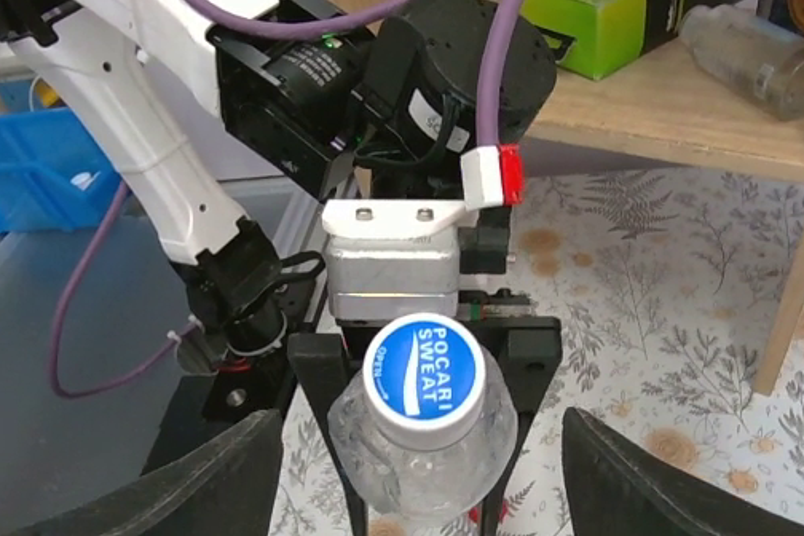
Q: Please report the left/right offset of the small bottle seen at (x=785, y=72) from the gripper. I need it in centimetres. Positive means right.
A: +21.4
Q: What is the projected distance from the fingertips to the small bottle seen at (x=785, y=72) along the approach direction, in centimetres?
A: 28.0
